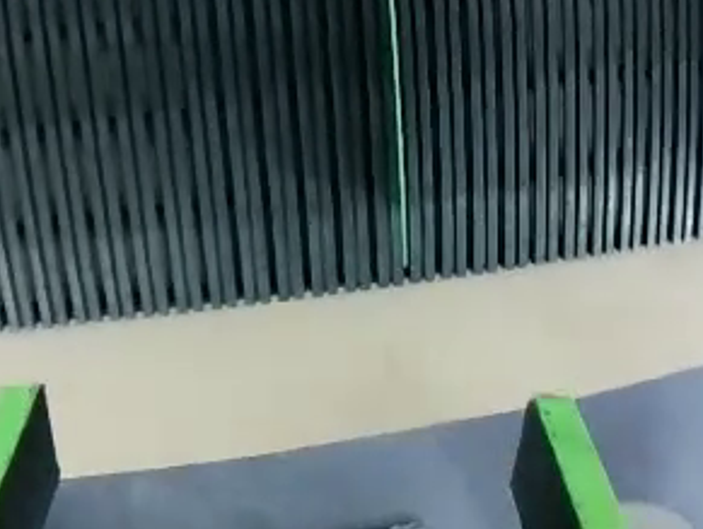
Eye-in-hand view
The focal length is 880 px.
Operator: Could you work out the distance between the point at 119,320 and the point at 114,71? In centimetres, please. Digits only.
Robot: 12.5
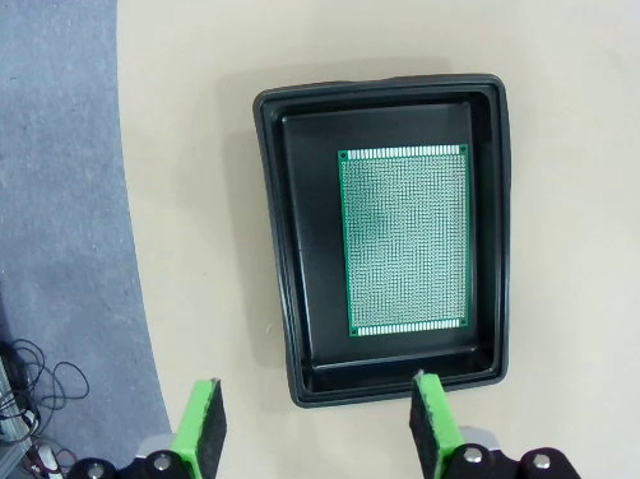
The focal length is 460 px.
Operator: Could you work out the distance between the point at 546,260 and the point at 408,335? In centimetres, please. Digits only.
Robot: 10.9
